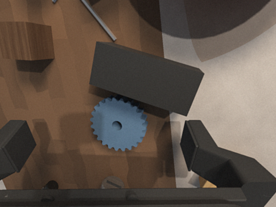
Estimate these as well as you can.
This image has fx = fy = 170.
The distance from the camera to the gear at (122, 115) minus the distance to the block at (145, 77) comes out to 3.0 centimeters.
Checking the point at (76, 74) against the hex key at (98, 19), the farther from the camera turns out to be the point at (76, 74).
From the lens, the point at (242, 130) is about 13.4 centimeters away.
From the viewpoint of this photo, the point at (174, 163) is 15.6 centimeters away.
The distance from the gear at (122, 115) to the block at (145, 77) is 4.4 centimeters.
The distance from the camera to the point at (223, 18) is 11.4 centimeters.
